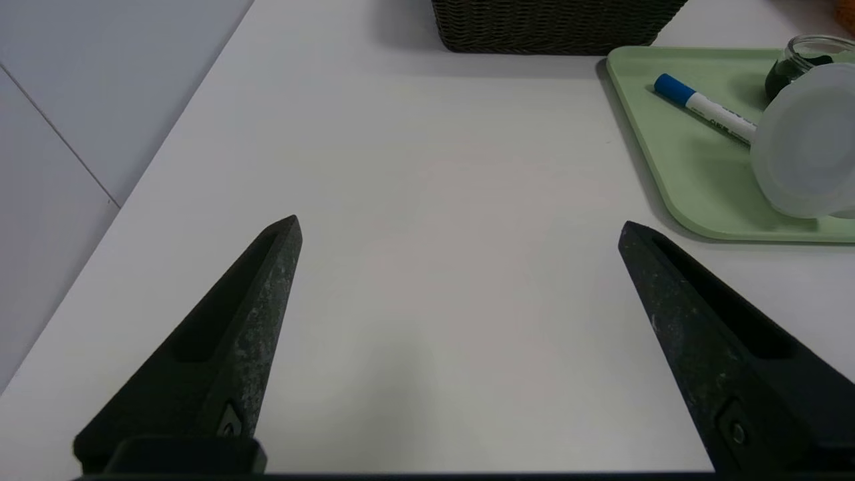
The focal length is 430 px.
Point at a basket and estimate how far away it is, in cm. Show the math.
Position in the image: (562, 27)
Endpoints: (437, 27), (662, 27)
Apparent span = 662 - 437 = 225 px
True span ~ 23.7 cm
Depth = focal length * true span / apparent span = 430 * 23.7 / 225 = 45.3 cm
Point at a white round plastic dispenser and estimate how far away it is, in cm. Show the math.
Position in the image: (803, 144)
Endpoints: (802, 75), (802, 217)
Apparent span = 217 - 75 = 142 px
True span ~ 10.0 cm
Depth = focal length * true span / apparent span = 430 * 10.0 / 142 = 30.3 cm
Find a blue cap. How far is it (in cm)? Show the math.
Position in the image: (669, 87)
Endpoints: (657, 80), (688, 98)
Apparent span = sqrt((688 - 657)**2 + (98 - 80)**2) = 36 px
True span ~ 3.4 cm
Depth = focal length * true span / apparent span = 430 * 3.4 / 36 = 40.6 cm
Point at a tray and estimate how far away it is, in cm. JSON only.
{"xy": [717, 202], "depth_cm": 33.2}
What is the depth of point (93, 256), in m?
0.302
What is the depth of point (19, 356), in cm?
25.2
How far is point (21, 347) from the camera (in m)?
0.253
